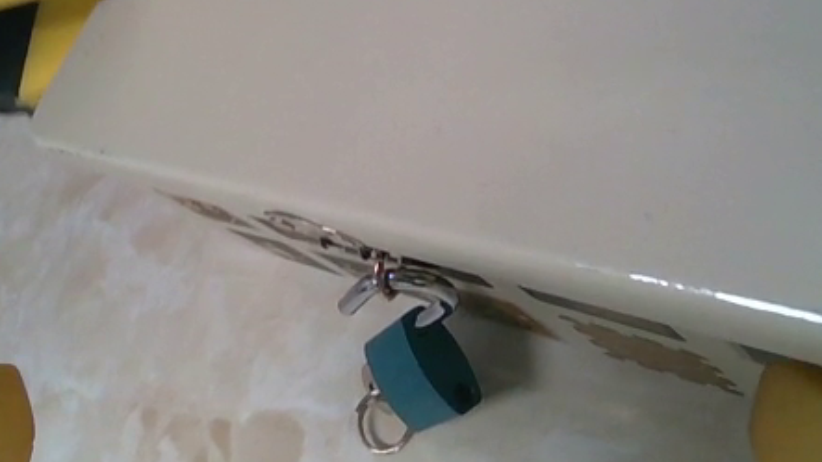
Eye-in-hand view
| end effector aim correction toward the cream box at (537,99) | 0.019 meters to the right and 0.033 meters up. |
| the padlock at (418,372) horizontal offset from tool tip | 0.006 meters to the right. |
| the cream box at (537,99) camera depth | 0.098 meters. |
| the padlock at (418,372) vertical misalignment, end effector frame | 0.047 meters down. |
